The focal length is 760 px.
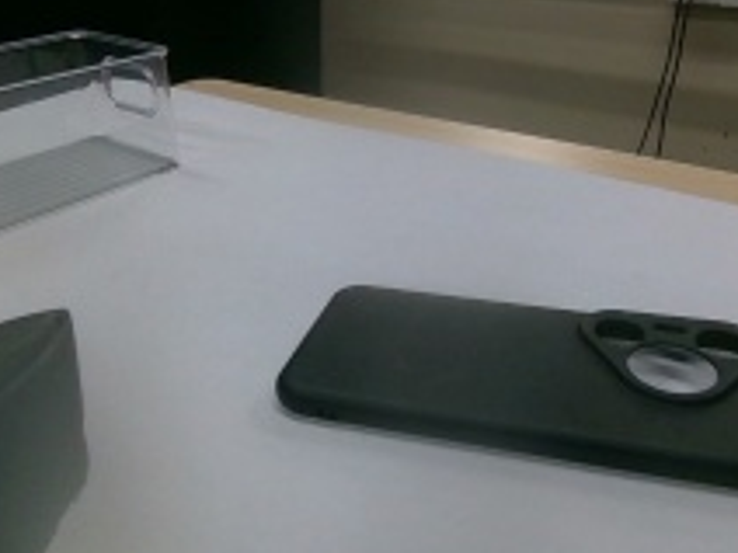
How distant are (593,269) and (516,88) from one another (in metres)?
1.368

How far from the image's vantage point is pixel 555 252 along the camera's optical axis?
0.360 m

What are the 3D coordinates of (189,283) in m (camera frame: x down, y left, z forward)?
(0.003, 0.082, 0.350)

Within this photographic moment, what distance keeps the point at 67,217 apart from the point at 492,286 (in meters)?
0.242

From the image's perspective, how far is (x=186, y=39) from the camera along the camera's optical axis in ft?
4.634

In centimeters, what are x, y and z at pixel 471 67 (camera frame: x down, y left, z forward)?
(-46.1, -22.7, 167.0)

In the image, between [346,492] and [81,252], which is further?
[81,252]

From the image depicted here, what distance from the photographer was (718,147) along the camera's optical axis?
1457 mm

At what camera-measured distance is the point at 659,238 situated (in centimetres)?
36.6

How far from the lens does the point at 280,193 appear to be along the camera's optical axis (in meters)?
0.438

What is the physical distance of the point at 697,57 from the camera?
1404 millimetres

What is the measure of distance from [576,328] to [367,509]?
10.8cm

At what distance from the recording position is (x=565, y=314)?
288 mm

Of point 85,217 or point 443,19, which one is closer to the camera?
point 85,217

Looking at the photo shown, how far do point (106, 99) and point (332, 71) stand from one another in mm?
1518

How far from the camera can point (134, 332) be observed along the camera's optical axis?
0.314m

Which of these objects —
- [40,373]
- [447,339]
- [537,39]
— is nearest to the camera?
[40,373]

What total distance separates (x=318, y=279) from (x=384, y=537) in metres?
0.153

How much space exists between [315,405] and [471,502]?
64mm

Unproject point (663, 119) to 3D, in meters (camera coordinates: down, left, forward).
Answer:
(-0.310, -0.582, 1.489)

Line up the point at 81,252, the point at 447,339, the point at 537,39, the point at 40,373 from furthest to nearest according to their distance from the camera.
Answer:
1. the point at 537,39
2. the point at 81,252
3. the point at 447,339
4. the point at 40,373

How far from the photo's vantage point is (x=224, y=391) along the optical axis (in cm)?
27.7

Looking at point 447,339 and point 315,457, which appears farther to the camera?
point 447,339
